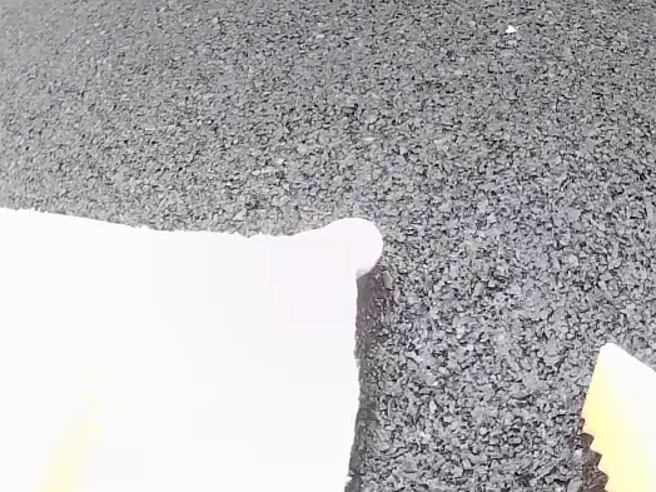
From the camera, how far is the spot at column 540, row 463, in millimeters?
110 mm

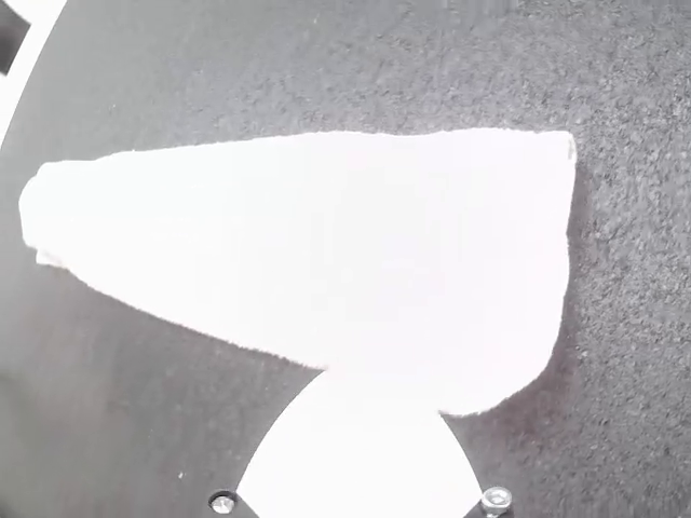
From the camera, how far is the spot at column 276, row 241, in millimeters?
317 mm

